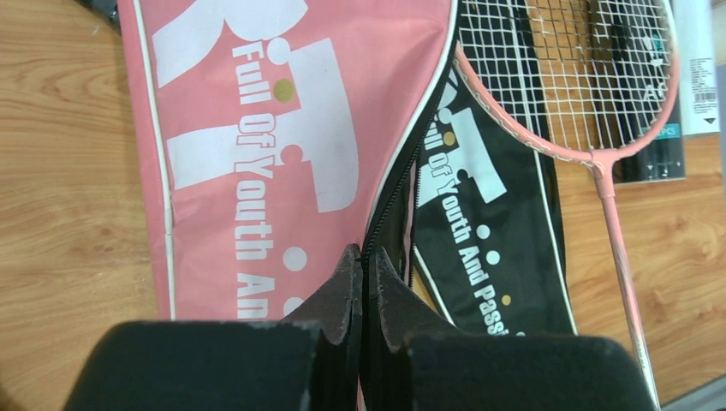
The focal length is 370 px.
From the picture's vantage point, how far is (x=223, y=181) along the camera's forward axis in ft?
0.642

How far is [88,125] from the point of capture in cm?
23.3

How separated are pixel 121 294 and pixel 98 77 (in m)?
0.142

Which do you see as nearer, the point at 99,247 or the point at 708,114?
the point at 99,247

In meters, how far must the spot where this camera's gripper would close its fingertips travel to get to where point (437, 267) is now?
0.174

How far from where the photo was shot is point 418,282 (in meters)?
0.318

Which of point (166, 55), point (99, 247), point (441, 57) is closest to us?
point (441, 57)

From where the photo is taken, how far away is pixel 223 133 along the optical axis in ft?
0.644

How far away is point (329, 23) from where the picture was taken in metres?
0.168

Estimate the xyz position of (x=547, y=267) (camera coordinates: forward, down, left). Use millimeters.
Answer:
(343, 54, -166)

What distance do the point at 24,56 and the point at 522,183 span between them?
0.378 meters

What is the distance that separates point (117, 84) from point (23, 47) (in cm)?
5.1

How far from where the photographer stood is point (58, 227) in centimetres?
22.6

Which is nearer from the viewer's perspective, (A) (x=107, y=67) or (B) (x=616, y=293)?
(A) (x=107, y=67)

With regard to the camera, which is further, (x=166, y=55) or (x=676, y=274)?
(x=676, y=274)

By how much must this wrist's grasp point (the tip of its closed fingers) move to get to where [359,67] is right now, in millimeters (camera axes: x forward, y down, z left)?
(15, -81, 3)

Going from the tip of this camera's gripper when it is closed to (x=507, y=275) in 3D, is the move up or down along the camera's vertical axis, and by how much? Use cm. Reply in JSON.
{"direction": "down", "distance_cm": 4.1}

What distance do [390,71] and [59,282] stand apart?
0.776ft

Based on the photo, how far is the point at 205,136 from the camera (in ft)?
0.662

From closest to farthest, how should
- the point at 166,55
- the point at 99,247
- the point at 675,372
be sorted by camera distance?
the point at 166,55 → the point at 99,247 → the point at 675,372

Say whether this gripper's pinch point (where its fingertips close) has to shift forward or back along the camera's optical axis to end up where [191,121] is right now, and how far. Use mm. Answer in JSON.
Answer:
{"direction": "forward", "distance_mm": 56}

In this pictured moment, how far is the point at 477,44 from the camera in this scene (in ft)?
1.073

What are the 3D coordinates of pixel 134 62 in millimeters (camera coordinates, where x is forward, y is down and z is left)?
(221, -89, 142)

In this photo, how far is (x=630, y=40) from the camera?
35.4cm

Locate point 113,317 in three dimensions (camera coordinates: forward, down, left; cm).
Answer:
(23.6, 7.0, 16.5)

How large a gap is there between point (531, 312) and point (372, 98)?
0.872 feet

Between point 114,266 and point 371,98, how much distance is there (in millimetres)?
202
